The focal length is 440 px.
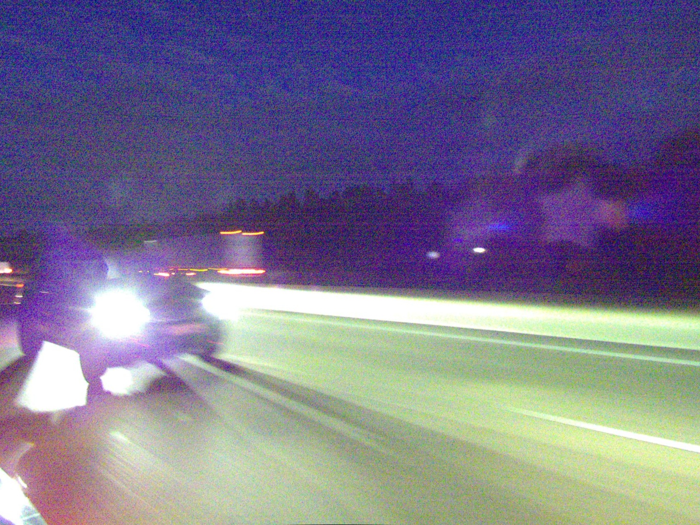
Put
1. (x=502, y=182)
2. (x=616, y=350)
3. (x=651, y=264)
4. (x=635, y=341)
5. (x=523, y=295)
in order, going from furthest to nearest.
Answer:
(x=502, y=182)
(x=651, y=264)
(x=523, y=295)
(x=635, y=341)
(x=616, y=350)

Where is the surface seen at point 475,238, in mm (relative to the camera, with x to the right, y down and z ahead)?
(10725, -1996, 37549)

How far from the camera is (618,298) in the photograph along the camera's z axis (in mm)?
8084

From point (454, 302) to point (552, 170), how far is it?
132ft

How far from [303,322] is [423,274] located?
2679cm

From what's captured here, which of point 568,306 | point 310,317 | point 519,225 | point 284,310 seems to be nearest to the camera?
point 568,306

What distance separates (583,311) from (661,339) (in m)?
1.30

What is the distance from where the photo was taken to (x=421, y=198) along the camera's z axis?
5229 cm

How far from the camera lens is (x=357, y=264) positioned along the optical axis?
1681 inches

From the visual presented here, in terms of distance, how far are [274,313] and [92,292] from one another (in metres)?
5.44

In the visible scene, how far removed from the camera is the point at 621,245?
31769 mm

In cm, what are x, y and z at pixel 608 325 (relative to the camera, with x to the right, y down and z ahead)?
(472, 112, 807)

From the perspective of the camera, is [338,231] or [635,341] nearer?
[635,341]

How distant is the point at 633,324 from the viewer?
25.8 ft

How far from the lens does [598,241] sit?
3219cm

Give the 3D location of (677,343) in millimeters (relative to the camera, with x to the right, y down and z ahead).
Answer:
(5447, 1316, 7375)

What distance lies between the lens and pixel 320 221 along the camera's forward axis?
176ft

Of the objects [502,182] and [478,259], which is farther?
[502,182]

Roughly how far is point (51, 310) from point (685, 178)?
4358 cm

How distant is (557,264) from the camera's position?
105ft

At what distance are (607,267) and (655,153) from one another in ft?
57.6

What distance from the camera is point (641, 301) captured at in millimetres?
7879

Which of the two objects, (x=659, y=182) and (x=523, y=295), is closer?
(x=523, y=295)
